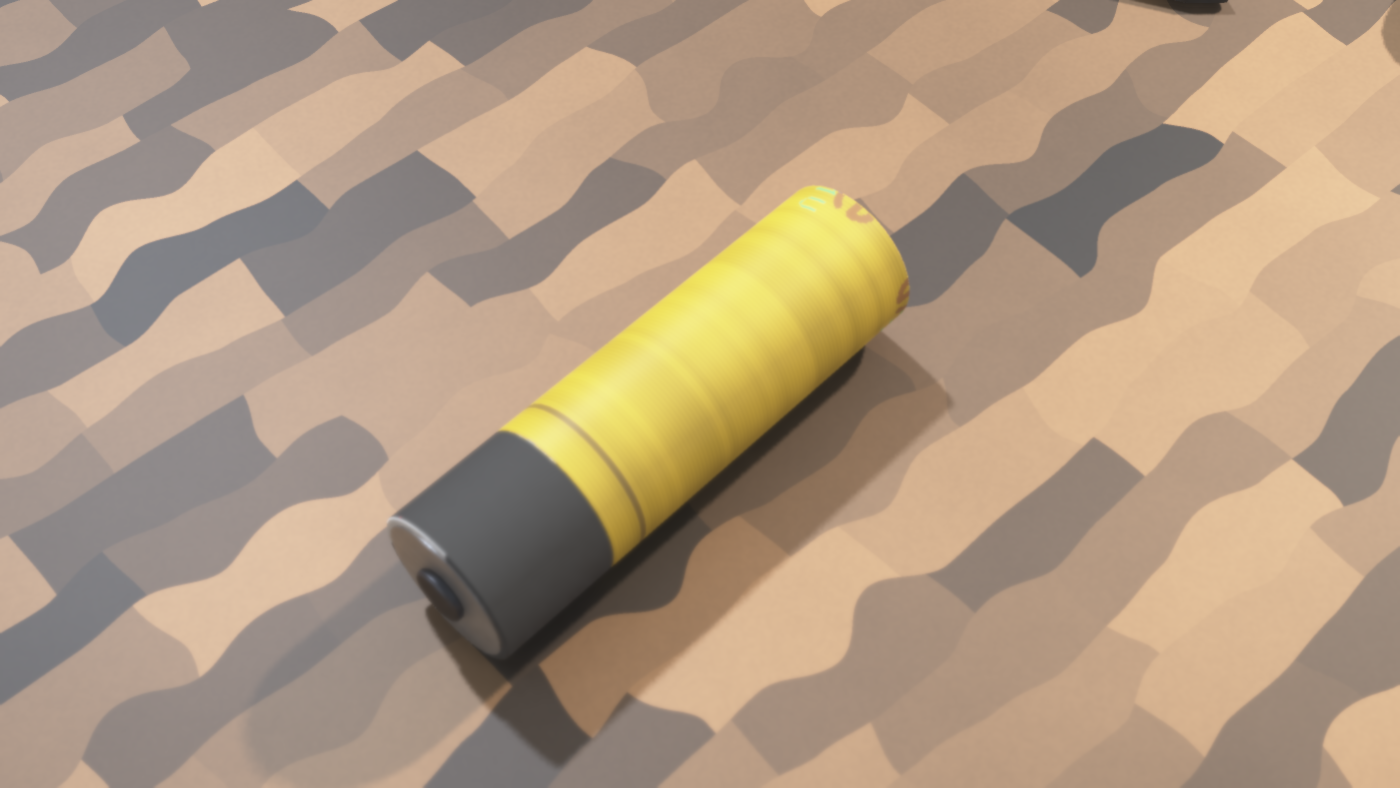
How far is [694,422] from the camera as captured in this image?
199 mm

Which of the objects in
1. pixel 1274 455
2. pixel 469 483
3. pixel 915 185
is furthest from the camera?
pixel 915 185

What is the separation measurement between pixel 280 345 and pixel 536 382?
3.5 cm

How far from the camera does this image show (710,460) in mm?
203

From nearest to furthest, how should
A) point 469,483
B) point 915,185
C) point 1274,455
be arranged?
point 469,483, point 1274,455, point 915,185

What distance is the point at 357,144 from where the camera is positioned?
249 mm

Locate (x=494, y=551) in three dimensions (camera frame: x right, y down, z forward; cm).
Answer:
(-2.3, 1.7, 18.7)

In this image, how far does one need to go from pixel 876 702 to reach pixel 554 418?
0.164ft

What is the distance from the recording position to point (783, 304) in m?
0.206

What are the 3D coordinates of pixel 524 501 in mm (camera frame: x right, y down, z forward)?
(-20, 12, 190)

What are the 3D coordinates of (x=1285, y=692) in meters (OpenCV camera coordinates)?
(0.068, 0.035, 0.199)

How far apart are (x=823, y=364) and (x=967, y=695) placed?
0.044 metres

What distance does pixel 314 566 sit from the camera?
0.209 m

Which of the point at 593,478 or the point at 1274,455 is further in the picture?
the point at 1274,455

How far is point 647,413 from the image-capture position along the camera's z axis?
197 mm

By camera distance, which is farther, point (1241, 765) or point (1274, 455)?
point (1274, 455)

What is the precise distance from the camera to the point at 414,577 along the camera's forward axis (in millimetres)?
202

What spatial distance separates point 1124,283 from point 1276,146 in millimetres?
36

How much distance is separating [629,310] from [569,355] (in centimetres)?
1.1

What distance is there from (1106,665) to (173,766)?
0.109 meters

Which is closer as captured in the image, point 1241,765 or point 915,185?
point 1241,765

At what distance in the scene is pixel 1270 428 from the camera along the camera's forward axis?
0.720ft

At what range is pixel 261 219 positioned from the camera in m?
0.241
